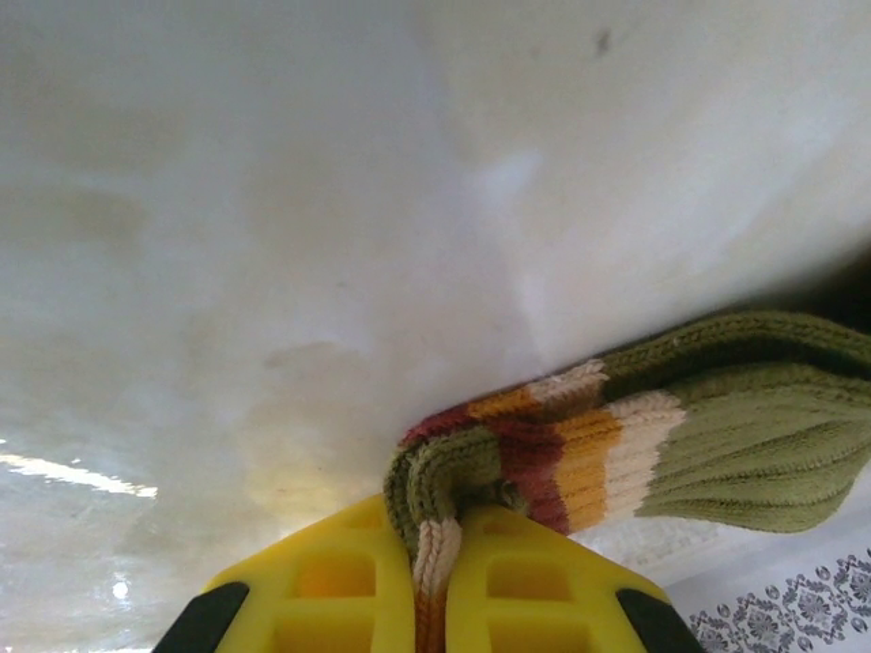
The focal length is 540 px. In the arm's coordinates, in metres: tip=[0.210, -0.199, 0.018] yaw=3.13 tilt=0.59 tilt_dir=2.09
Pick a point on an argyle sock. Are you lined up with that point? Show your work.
Argyle sock: at (730, 418)
Going straight down, the gripper lands at: (417, 485)
Offset right in the image ≈ 0.052 m
Offset up in the image ≈ 0.015 m
Image right, in the arm's axes = (cos(yaw), sin(yaw)) = (cos(3.13), sin(3.13)) = (-1.000, 0.012)
Image up, in the arm's axes = (-sin(yaw), cos(yaw)) = (-0.012, -1.000)
Move = offset right · image right + offset up · image up = 0.052 · (-1.000, 0.012) + 0.015 · (-0.012, -1.000) = (-0.052, -0.014) m
Target = tip + move = (0.210, -0.199) + (-0.052, -0.014) = (0.158, -0.213) m
Distance to move = √((-0.052)² + (-0.014)²) = 0.054 m
Lined up (within 0.02 m)? 0.054 ≥ 0.02, so no
